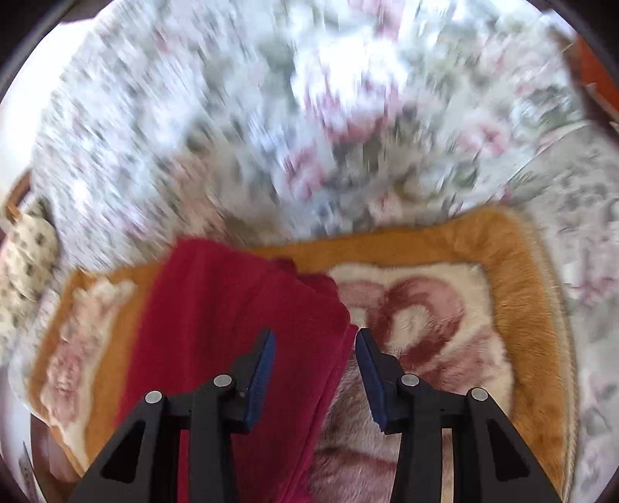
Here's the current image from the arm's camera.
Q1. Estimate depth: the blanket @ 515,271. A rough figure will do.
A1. approximately 14 centimetres

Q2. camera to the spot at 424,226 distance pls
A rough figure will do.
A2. approximately 24 centimetres

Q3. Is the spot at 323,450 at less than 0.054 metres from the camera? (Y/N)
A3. N

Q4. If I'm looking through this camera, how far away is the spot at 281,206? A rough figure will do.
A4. approximately 26 centimetres

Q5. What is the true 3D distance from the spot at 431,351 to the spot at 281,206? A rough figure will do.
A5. approximately 21 centimetres

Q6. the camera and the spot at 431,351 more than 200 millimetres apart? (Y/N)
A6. N

